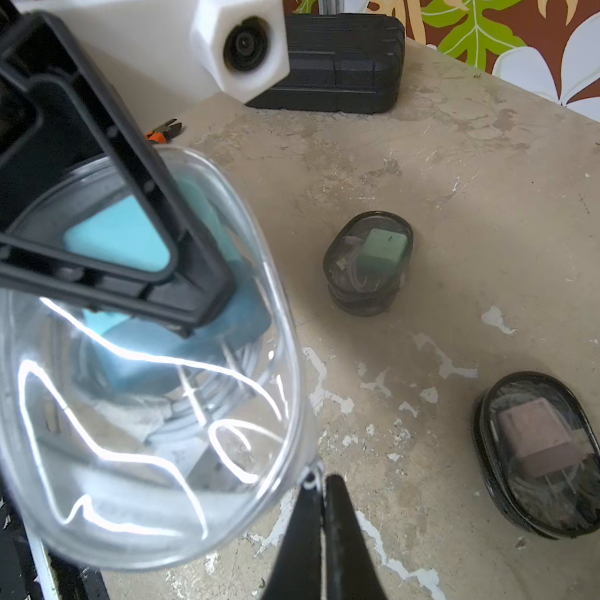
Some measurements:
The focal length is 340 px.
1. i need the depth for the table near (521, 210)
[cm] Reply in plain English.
The depth of the table near (521, 210) is 38.7 centimetres.
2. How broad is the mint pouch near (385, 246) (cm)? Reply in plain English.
The real-world width of the mint pouch near (385, 246) is close to 4.2 centimetres.
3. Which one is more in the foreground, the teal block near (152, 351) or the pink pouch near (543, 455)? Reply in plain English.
Of the pink pouch near (543, 455) and the teal block near (152, 351), the one nearer the lens is the teal block.
